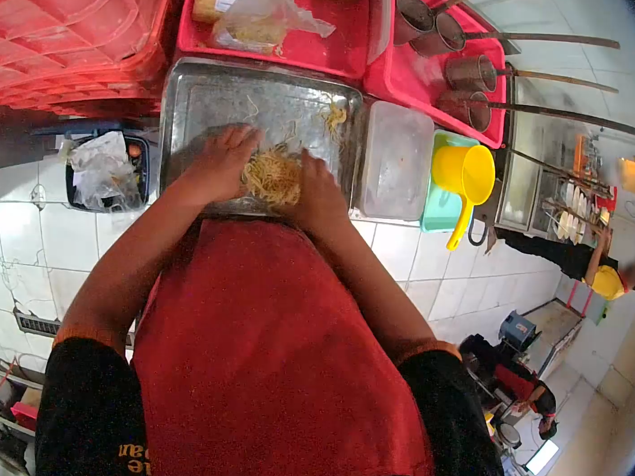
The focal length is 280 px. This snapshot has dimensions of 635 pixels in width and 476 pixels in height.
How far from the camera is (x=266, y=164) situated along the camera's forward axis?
0.48 meters

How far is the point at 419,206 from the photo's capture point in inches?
23.93

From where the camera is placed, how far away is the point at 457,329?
247.3 centimetres

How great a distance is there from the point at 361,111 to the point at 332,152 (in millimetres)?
107

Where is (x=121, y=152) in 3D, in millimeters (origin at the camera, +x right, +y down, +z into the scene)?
(-634, -291, 716)

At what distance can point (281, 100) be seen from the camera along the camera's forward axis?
488 millimetres

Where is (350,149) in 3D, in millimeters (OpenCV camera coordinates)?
(72, -181, 549)

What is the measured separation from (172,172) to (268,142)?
0.19 m

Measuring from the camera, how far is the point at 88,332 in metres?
0.21

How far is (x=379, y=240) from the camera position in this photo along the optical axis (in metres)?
1.76

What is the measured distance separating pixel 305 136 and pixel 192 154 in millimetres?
222

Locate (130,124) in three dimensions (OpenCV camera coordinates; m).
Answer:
(-0.596, -0.381, 0.697)

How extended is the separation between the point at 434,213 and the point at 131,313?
0.71 meters

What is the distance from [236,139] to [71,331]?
1.244 ft

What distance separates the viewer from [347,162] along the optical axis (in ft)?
1.82

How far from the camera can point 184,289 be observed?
11.36 inches

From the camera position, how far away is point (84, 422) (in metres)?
0.18

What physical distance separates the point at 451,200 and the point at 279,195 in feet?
1.67
